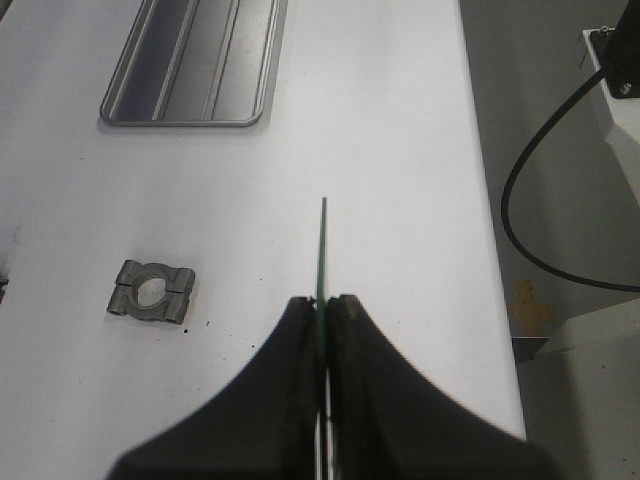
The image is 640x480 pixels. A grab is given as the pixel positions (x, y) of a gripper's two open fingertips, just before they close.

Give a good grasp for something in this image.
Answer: [[140, 338], [167, 254]]

